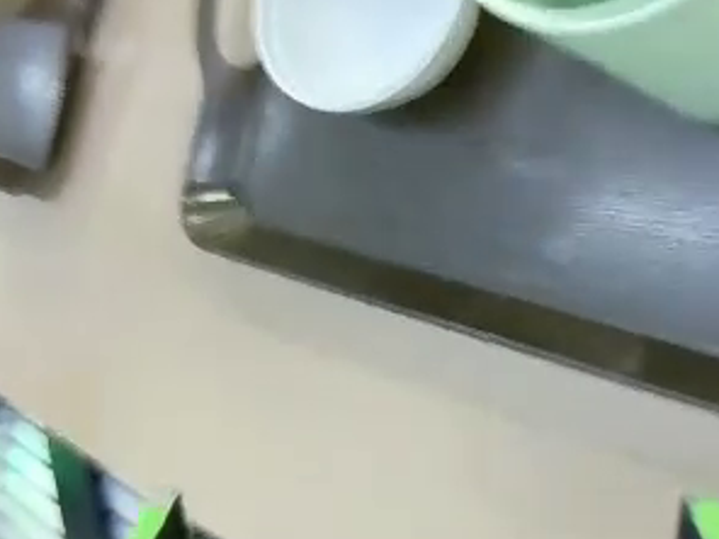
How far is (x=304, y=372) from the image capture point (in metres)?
0.449

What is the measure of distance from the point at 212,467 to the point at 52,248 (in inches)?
7.95

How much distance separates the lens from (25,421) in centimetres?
83.9

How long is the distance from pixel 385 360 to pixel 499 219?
0.295 ft

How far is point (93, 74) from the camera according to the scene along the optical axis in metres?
0.562

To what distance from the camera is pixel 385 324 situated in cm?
42.2

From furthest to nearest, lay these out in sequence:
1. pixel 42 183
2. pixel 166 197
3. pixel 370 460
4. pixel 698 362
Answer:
pixel 42 183 > pixel 166 197 > pixel 370 460 > pixel 698 362

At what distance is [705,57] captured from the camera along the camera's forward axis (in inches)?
9.21

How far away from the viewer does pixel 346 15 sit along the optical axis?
1.304 feet

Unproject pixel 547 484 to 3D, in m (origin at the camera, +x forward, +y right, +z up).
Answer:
(0.371, 0.081, -0.094)

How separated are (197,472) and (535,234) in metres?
0.243

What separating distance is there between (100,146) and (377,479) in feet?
0.936

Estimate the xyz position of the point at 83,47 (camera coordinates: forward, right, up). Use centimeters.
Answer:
(56.2, -18.7, 14.9)

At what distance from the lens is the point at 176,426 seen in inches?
19.75

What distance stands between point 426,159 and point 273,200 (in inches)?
3.62

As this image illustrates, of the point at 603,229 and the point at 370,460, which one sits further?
the point at 370,460

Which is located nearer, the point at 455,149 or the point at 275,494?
the point at 455,149

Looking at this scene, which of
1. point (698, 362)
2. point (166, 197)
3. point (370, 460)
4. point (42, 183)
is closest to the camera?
point (698, 362)

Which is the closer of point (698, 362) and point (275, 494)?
point (698, 362)

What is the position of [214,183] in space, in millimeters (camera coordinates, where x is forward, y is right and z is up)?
(468, -78, 46)

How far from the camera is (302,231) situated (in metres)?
0.444

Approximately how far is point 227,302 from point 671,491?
257 millimetres

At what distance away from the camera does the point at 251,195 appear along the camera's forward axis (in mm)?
465
